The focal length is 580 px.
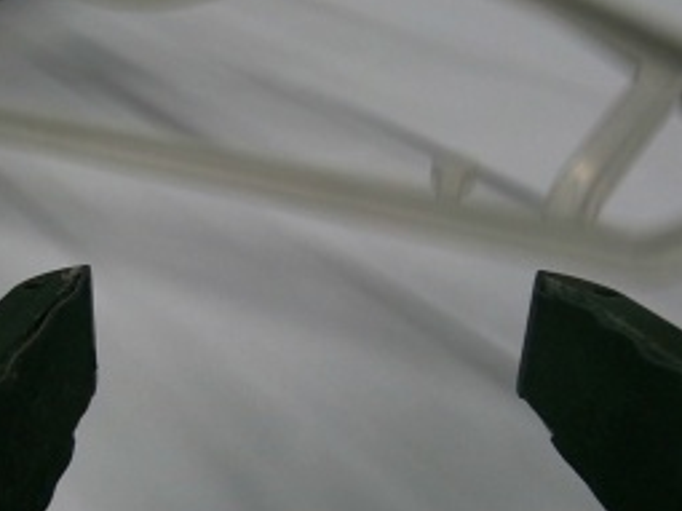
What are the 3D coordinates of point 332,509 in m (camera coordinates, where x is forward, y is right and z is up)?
(0.164, -0.003, -0.071)

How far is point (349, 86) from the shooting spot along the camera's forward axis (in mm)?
301

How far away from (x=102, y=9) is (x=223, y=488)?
1.035 feet

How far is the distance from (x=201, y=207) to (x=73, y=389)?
16.4 centimetres

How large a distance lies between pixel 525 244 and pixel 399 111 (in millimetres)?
95

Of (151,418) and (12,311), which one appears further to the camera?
(151,418)

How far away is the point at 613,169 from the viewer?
10.40 inches

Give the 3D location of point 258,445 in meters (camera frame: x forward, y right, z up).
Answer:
(0.175, -0.026, -0.058)

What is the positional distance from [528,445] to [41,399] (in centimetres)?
14.8

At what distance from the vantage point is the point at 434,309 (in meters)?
0.212

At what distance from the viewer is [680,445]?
0.073 m

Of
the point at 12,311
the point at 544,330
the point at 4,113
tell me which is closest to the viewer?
the point at 12,311

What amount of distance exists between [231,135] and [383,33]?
120mm

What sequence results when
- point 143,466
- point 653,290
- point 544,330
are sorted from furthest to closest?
point 653,290
point 143,466
point 544,330

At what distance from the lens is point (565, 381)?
9.3cm

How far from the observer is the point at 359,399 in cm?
18.7

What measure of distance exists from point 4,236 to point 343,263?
14.1cm

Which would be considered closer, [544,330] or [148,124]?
[544,330]

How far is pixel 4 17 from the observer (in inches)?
13.60

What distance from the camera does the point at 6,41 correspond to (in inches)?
12.83

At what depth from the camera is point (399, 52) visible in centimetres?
32.3

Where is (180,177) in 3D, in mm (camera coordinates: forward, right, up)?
(247, -70, 34)

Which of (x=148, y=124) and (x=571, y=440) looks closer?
(x=571, y=440)
